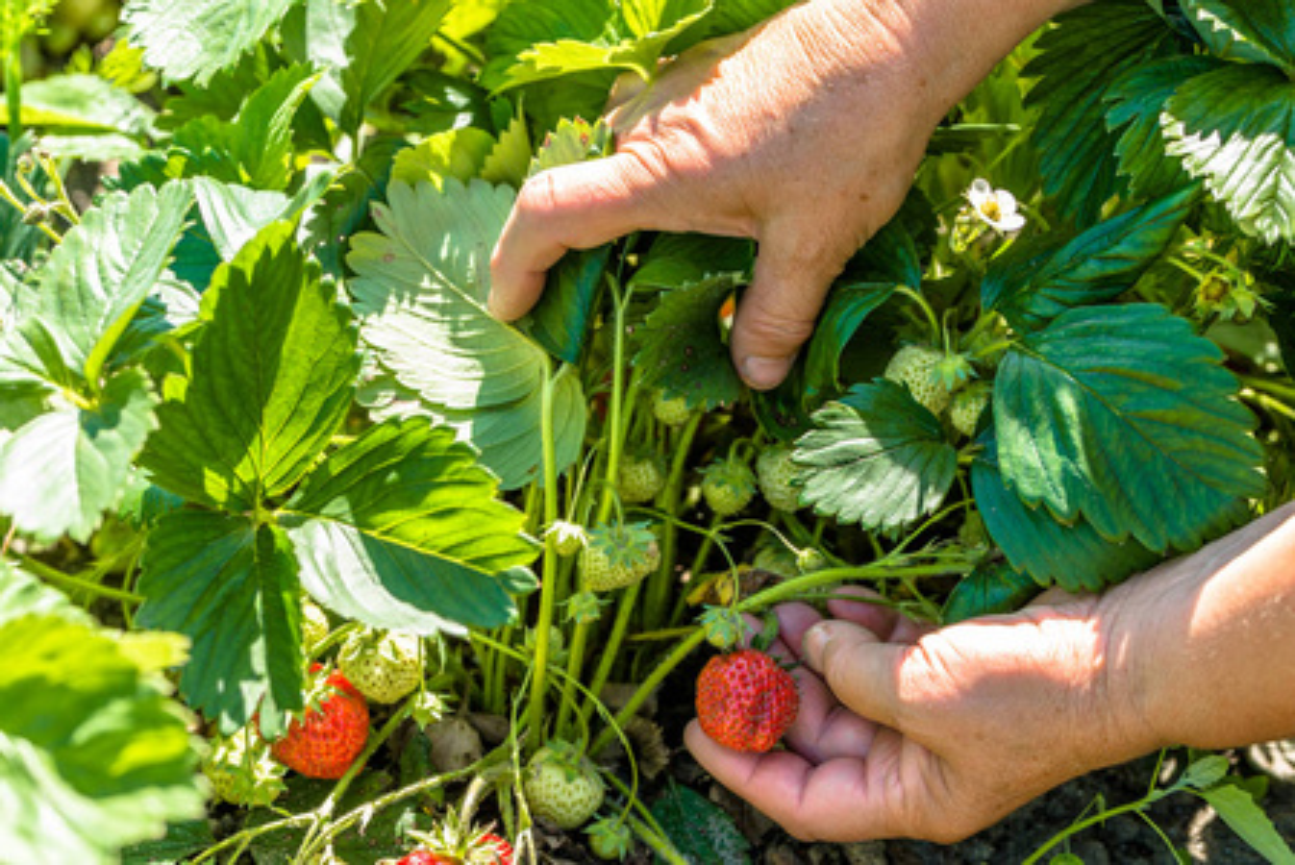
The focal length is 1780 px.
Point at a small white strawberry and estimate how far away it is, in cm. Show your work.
Position in the image: (563, 785)
Endpoints: (540, 748), (584, 823)
Apparent size = √((584 − 540)² + (823 − 748)²) = 87 px
Actual size ≈ 2.9 cm
Distance = focal length × actual size ÷ apparent size = 1780 × 2.9 ÷ 87 = 59.3 cm
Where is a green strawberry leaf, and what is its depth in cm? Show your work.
Position in the image: (457, 330)
Endpoints: (390, 188), (529, 480)
Apparent size = √((529 − 390)² + (480 − 188)²) = 323 px
Actual size ≈ 11.2 cm
Distance = focal length × actual size ÷ apparent size = 1780 × 11.2 ÷ 323 = 61.7 cm
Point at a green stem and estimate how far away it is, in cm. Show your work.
Position in the image: (549, 566)
Endpoints: (537, 745), (552, 370)
Apparent size = √((552 − 537)² + (745 − 370)²) = 375 px
Actual size ≈ 12.8 cm
Distance = focal length × actual size ÷ apparent size = 1780 × 12.8 ÷ 375 = 60.8 cm
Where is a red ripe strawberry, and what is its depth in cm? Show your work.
Position in the image: (327, 733)
Endpoints: (298, 771), (359, 693)
Apparent size = √((359 − 298)² + (771 − 693)²) = 99 px
Actual size ≈ 3.2 cm
Distance = focal length × actual size ÷ apparent size = 1780 × 3.2 ÷ 99 = 57.5 cm
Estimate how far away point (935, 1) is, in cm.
57.7
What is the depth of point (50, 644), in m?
0.447
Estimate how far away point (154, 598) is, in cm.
51.1
